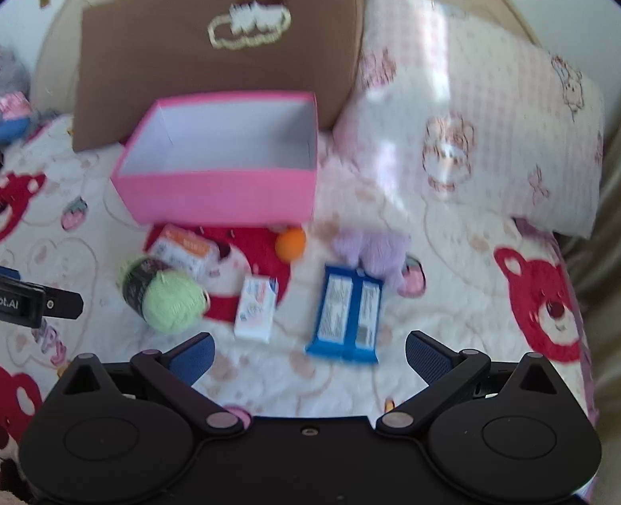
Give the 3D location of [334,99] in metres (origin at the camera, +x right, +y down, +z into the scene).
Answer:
(0.043, -0.281, 0.493)

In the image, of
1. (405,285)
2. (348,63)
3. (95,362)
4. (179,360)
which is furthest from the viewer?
(348,63)

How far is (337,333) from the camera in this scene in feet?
1.10

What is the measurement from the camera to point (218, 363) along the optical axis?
31.8 cm

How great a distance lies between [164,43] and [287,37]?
23.5 cm

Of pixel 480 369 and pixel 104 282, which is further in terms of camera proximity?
pixel 104 282

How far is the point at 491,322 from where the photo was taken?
1.207ft

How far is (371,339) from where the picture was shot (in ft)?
1.09

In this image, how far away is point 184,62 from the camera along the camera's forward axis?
1.409 ft

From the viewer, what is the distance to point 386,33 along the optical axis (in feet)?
1.30

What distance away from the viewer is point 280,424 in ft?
0.18

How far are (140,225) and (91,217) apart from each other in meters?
0.12

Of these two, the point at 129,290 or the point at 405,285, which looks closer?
the point at 129,290

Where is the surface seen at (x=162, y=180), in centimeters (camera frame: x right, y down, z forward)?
(-18.9, -9.3, 34.1)

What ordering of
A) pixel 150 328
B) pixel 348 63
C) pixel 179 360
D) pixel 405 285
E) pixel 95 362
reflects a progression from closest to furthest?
1. pixel 95 362
2. pixel 179 360
3. pixel 150 328
4. pixel 405 285
5. pixel 348 63

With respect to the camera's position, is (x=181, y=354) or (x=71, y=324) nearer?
(x=181, y=354)

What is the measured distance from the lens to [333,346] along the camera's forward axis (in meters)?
0.32

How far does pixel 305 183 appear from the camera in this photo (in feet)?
1.18

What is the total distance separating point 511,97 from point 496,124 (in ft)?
0.23

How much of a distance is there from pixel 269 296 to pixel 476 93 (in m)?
0.48

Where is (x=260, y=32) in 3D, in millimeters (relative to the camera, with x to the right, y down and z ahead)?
(-84, -375, 398)

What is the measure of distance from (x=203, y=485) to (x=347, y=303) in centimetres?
33.3

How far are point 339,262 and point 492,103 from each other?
0.40m
